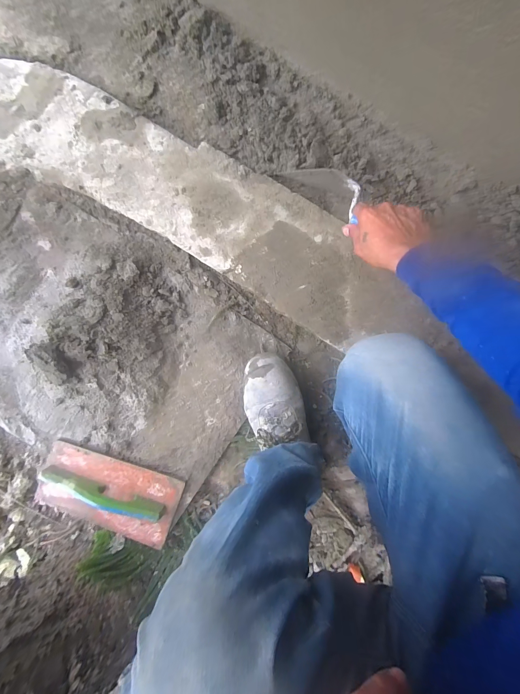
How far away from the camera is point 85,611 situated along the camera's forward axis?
0.533 meters

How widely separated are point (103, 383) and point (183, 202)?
0.397 metres

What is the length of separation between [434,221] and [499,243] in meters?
0.116

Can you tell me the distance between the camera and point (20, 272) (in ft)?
2.194

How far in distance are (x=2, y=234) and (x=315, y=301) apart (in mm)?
684

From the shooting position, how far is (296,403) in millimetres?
580

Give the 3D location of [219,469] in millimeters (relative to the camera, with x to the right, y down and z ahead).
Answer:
(-88, 264, 667)

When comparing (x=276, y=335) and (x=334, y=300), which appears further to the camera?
(x=276, y=335)

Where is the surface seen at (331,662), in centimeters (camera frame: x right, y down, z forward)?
(4.9, 21.7, 21.3)

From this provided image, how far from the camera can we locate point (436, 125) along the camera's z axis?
19.72 inches

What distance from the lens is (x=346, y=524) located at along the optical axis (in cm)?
64.1

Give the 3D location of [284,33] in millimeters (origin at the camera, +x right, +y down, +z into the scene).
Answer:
(41, -521, 513)

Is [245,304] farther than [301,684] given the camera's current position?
Yes

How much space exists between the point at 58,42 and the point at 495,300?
894mm

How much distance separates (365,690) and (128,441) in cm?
61.4

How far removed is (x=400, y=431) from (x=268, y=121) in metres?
0.551

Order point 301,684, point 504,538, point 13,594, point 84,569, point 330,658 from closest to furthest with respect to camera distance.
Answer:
point 301,684, point 330,658, point 504,538, point 13,594, point 84,569

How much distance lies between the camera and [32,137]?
1.948 feet

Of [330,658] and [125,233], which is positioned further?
[125,233]

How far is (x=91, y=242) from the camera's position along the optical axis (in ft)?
2.120

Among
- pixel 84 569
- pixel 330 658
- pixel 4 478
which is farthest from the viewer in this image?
pixel 4 478

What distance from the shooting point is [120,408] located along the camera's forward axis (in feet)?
2.174

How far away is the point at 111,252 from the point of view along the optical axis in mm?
639
